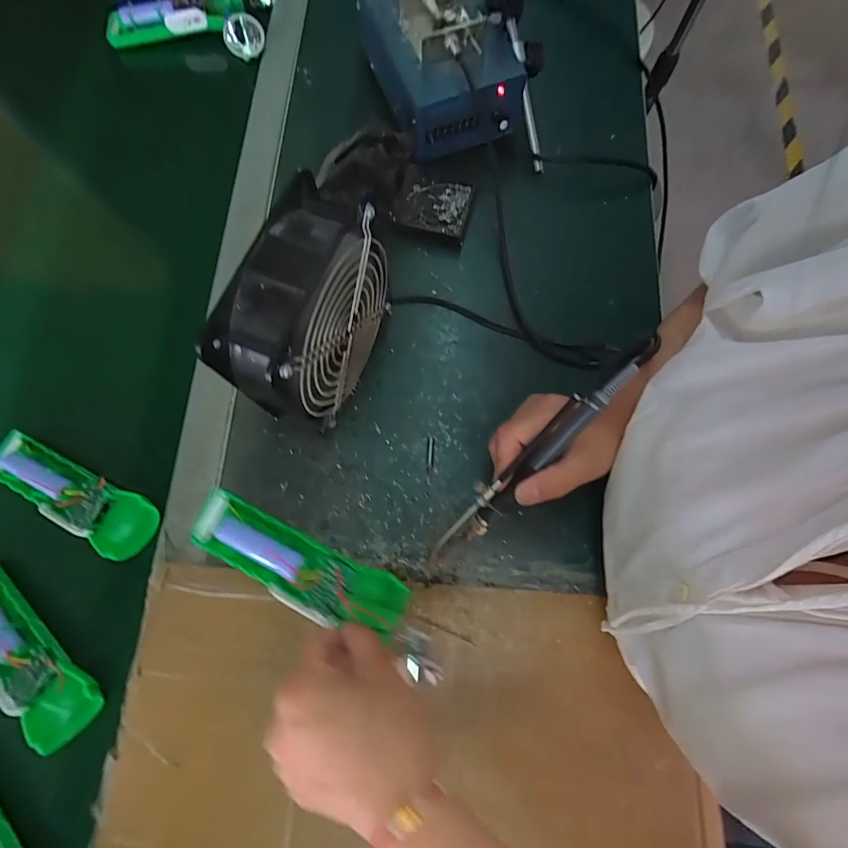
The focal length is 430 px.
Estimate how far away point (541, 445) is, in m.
0.290
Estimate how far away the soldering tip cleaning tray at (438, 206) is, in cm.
45.0
